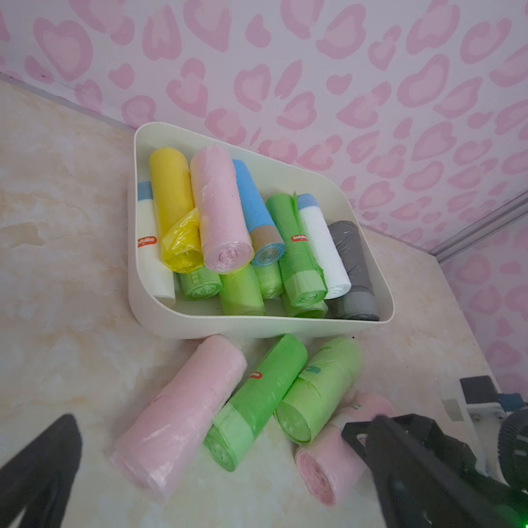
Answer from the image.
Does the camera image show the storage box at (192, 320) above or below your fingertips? The storage box at (192, 320) appears above the fingertips in the camera image.
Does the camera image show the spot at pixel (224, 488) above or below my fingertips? In the camera image, the spot at pixel (224, 488) is below the fingertips.
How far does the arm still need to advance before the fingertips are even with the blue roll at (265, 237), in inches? Approx. 10 in.
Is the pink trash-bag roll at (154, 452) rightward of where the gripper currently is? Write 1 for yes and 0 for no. 0
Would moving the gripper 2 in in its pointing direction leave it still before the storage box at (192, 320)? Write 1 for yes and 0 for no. 1
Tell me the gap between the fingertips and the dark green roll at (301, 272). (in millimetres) My estimate: 277 mm.
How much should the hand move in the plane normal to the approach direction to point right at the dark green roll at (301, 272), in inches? To center the dark green roll at (301, 272) on the tool axis, the gripper moves 4 in to the right and 3 in down.
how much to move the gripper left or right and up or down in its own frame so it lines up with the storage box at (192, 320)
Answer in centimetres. The sideways and vertical offset from the gripper's axis to the storage box at (192, 320) is 3 cm to the left and 7 cm down.
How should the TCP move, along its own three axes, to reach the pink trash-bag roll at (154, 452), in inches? Move 2 in to the left, 5 in down and 3 in forward.
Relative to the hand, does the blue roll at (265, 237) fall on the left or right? Looks like right.
